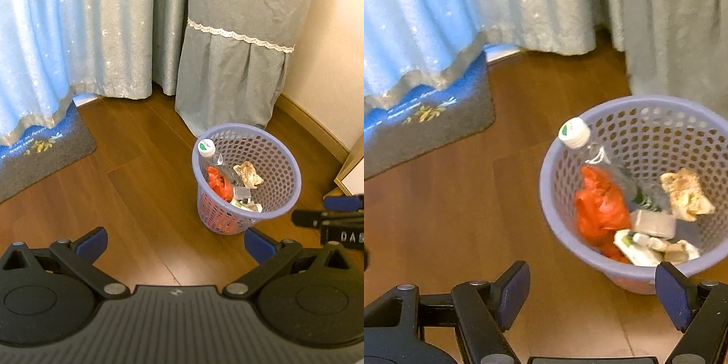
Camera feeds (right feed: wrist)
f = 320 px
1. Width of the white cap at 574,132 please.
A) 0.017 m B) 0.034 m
B
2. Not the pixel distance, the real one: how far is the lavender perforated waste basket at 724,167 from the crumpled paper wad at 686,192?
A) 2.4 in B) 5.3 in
A
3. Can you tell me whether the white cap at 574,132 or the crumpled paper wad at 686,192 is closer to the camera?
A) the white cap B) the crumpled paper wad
A
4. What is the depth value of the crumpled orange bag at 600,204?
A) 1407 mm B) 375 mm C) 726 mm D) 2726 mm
B
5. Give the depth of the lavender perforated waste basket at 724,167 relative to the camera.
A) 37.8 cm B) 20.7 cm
A
